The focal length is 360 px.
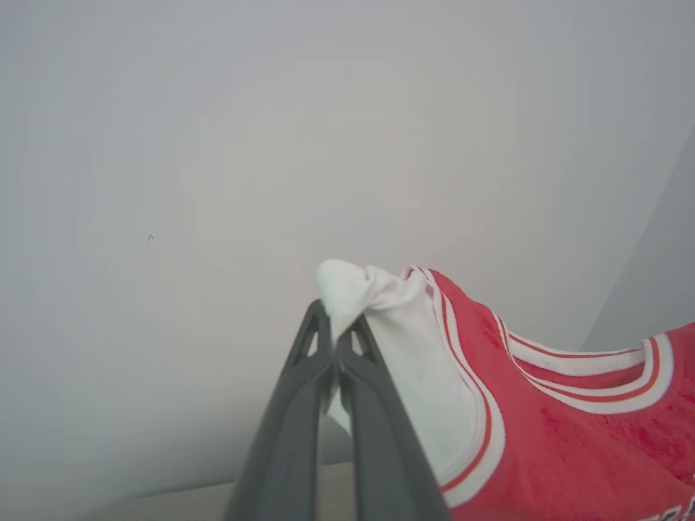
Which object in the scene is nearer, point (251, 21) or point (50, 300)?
point (251, 21)

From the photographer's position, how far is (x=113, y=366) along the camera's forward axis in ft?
1.514

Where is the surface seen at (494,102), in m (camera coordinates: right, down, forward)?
(0.174, -0.187, 0.423)

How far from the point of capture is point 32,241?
0.378 m

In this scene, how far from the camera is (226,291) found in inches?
17.84

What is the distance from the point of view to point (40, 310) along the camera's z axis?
41.3cm

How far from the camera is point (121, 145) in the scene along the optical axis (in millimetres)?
354

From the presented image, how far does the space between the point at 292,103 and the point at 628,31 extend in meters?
0.404

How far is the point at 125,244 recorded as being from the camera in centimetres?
40.7

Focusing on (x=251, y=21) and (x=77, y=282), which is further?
(x=77, y=282)

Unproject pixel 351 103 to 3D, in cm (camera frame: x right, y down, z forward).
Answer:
(0.4, -17.0, 38.8)

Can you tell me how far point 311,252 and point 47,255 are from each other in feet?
0.999

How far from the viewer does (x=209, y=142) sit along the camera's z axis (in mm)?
378

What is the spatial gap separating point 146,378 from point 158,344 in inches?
2.19

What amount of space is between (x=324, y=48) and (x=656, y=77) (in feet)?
1.409

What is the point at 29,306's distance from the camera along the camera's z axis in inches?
16.07

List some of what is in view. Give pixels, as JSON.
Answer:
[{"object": "garment", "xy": [571, 433]}]

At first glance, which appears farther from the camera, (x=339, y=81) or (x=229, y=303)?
(x=229, y=303)
